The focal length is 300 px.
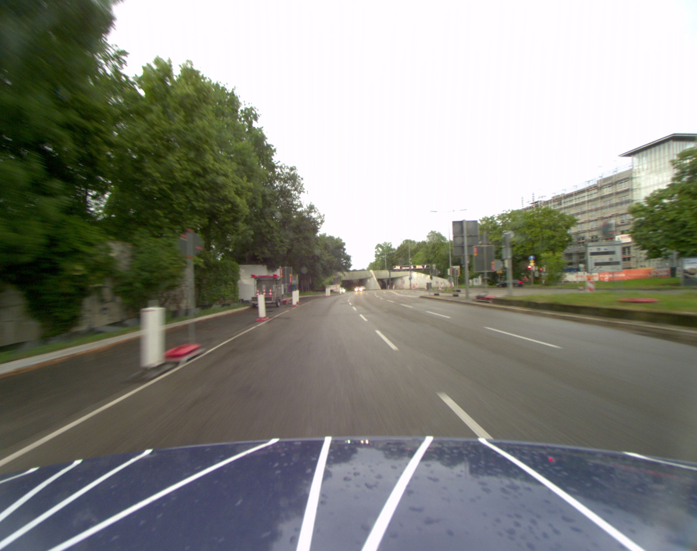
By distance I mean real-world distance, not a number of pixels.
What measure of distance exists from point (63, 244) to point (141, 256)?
3329 millimetres

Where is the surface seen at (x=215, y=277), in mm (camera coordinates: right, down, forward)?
(-11202, 175, 24385)

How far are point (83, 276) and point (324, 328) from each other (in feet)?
28.7

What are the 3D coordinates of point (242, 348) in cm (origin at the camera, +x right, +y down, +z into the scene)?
(-303, 207, 826)

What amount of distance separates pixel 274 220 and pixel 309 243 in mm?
5785

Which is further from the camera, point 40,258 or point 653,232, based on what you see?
point 653,232

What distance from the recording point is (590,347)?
794cm

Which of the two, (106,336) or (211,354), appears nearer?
(211,354)

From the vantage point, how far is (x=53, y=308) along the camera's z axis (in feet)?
32.7

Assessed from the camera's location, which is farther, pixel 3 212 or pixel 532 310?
pixel 532 310

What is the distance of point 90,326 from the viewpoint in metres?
11.0

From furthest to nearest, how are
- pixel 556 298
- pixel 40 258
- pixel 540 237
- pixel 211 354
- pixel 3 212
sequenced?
pixel 540 237, pixel 556 298, pixel 40 258, pixel 3 212, pixel 211 354

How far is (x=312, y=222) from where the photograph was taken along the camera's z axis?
1537 inches

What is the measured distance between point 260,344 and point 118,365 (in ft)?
11.4

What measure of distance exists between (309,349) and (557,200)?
83962mm

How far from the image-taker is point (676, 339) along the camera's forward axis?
7907 millimetres

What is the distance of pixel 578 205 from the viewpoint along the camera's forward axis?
2660 inches

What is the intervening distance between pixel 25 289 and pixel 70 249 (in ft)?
7.04

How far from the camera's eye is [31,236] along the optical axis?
8283 millimetres

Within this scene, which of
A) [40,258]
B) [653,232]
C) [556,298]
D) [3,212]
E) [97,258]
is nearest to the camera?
[3,212]

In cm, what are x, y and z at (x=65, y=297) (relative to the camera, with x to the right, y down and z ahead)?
(-995, 75, 983)

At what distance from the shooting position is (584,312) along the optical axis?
37.7 ft

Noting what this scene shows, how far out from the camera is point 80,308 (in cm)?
1060
